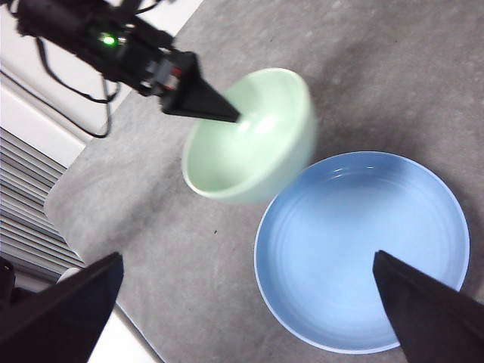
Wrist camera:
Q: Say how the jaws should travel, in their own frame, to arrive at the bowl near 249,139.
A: 0.2 cm right, 2.7 cm down and 28.2 cm forward
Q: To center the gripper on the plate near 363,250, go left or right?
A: right
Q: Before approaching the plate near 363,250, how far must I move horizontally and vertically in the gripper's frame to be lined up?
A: 11.1 cm right and 11.1 cm down
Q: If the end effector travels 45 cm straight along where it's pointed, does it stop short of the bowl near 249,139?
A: no
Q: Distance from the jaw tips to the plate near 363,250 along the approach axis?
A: 18.0 cm
